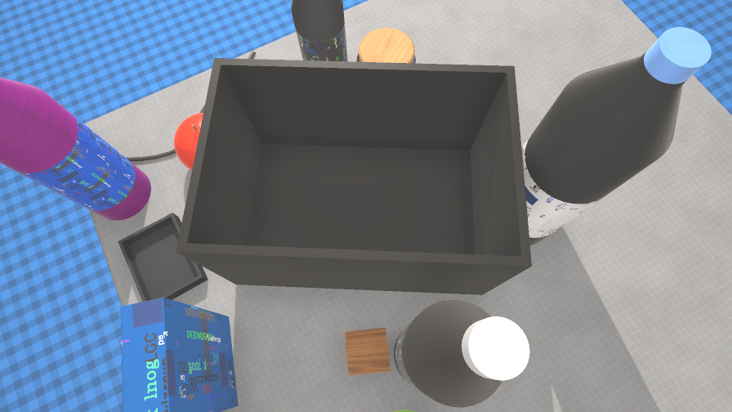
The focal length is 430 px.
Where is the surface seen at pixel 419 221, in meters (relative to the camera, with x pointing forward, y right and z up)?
(0.545, 0.068, -0.020)

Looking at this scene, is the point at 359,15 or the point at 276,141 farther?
the point at 359,15

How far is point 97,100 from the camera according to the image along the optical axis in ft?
4.460

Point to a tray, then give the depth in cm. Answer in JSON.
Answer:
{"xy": [160, 261], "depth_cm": 53.3}

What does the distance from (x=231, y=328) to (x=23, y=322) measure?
0.986m

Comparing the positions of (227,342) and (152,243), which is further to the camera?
(152,243)

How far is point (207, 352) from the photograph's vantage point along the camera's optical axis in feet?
1.386

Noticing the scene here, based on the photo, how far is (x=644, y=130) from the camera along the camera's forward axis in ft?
0.967

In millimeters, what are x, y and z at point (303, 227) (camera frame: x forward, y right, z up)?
(545, -79, -28)

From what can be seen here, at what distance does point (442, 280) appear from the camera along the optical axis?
43.8cm

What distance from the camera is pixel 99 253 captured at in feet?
3.909

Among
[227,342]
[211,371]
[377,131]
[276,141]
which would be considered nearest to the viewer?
[211,371]

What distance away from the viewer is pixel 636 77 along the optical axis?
0.280 m

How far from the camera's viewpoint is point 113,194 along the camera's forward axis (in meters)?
0.502

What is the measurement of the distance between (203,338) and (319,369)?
14.1 cm

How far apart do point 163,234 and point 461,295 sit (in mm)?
381

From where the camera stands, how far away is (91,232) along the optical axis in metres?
1.213

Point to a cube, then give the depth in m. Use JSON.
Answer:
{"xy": [367, 351], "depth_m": 0.455}

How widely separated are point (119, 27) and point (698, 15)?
1954 millimetres

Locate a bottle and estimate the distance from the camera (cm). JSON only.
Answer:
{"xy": [606, 129], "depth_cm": 30.4}
